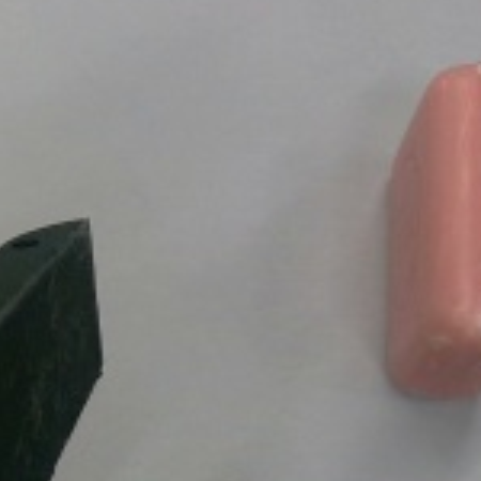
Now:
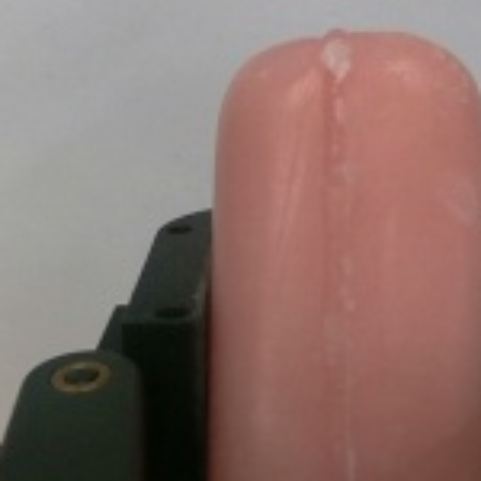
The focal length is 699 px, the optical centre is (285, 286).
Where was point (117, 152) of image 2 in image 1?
[33, 74]
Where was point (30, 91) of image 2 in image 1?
out of view
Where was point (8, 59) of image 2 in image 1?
out of view
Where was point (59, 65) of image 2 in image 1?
out of view
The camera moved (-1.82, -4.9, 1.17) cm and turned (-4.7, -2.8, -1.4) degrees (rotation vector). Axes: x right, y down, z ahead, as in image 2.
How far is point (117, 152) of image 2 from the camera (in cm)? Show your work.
Same point in image 1: (33, 74)
Lens distortion: small
With the camera's turn undone = (33, 74) rotated by (4.7, 2.8, 1.4) degrees = (70, 8)
Parallax in y = 8 − 152 = -144 px
Pixels from centre = 8 − 286 = -278 px
Depth = (focal length × move down − pixels from centre × move ahead) / parallax = (699 × (-4.9) − (-278) × 1.17) / (-144) = (-3425.1 − (-325.26)) / (-144) = -3099.84 / (-144) = 21.5 cm
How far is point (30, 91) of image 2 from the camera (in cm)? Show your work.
Same point in image 1: out of view, so can't triangulate
Estimated depth ≈ 21.8 cm
